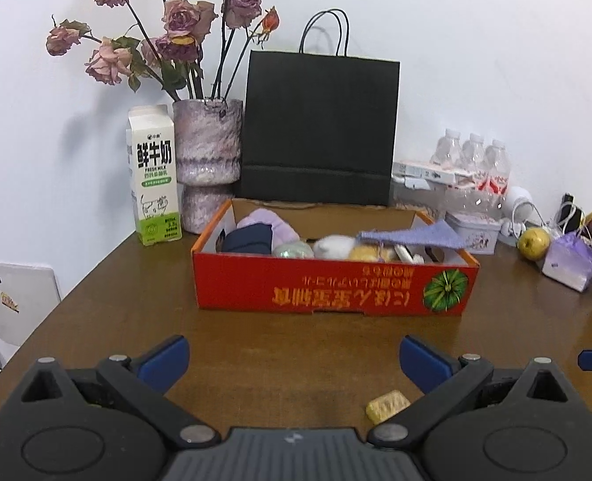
What's nearer the camera in this picture, point (x=492, y=115) or point (x=219, y=316)?

Point (x=219, y=316).

How far is point (x=393, y=338) from point (x=492, y=115)? In cm, please.

58.3 cm.

Estimate the real-world distance between point (x=265, y=412) and point (x=401, y=31). In cm, please.

69.0 cm.

If I'm looking through this camera, how far away is point (x=401, y=31)? In cm, please.

55.0 cm.

From where the camera stands, is point (x=432, y=428) or point (x=265, y=412) closer?

Point (x=432, y=428).

How far is point (x=393, y=338) from me, looking through this camera? In cm, please.

32.9 cm.

What is the distance between the camera and point (x=378, y=418)? In cm, please.

21.7 cm.

